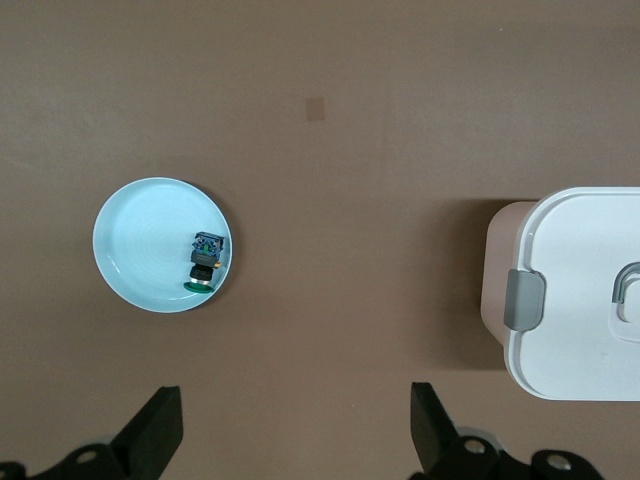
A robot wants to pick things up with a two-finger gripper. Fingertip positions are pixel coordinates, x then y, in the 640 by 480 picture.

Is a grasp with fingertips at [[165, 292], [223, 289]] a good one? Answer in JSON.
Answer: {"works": false, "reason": "slips"}

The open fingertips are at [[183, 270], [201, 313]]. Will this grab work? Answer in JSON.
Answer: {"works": true}

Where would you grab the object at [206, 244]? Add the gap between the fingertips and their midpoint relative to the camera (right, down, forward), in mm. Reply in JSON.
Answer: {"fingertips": [[182, 250], [245, 236]], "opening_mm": 89, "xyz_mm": [-150, -2, 530]}

